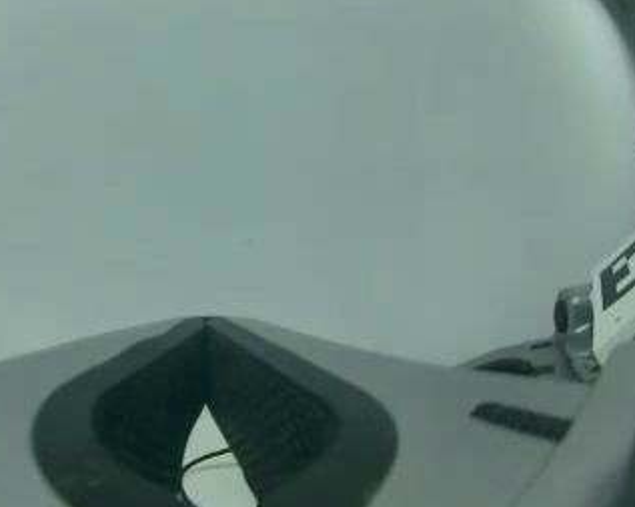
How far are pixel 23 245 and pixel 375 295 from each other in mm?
445

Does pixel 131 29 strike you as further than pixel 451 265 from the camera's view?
No

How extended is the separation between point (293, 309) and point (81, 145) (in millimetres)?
321

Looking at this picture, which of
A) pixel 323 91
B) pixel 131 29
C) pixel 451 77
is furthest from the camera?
pixel 451 77

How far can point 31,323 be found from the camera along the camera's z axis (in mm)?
255

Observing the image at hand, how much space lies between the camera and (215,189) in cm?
31.7

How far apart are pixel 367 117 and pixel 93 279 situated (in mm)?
390

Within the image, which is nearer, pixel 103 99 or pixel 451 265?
pixel 103 99

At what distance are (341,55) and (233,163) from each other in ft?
0.666

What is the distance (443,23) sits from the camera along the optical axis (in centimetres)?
40.6

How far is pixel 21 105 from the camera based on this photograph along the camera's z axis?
19.6 centimetres

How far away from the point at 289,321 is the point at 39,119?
389 mm

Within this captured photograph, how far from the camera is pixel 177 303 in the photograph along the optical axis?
0.331 meters

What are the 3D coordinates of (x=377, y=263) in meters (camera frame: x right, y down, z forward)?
(0.078, 0.014, 0.422)

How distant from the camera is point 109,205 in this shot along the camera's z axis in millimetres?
270

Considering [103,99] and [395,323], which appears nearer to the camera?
[103,99]

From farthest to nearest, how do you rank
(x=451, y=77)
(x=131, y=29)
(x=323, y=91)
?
(x=451, y=77) → (x=323, y=91) → (x=131, y=29)

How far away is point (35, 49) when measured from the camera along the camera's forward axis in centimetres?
18.6

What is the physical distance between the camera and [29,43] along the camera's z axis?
0.180 m

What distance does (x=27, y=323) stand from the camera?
0.830 feet

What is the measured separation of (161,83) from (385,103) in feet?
0.951

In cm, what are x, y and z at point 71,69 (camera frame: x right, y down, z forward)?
(-26.2, -19.8, 21.3)

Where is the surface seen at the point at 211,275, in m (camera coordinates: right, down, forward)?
(-0.119, 0.029, 0.339)
